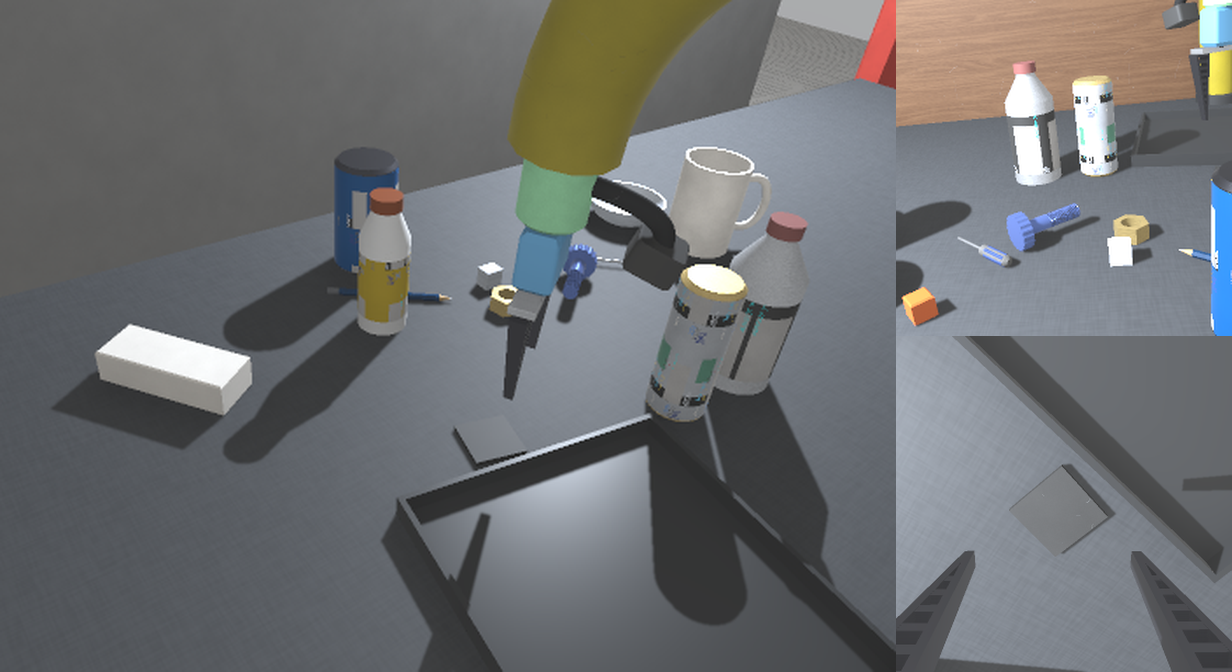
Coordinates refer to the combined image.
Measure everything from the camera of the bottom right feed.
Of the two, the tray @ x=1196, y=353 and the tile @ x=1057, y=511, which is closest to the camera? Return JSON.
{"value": "tray"}
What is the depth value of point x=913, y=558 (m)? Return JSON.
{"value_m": 0.219}
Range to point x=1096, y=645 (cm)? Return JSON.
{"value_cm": 25.1}
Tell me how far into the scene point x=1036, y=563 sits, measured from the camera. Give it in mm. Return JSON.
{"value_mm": 222}
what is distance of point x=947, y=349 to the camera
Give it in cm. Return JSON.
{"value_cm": 16.5}
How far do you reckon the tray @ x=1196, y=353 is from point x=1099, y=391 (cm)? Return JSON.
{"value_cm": 5.7}
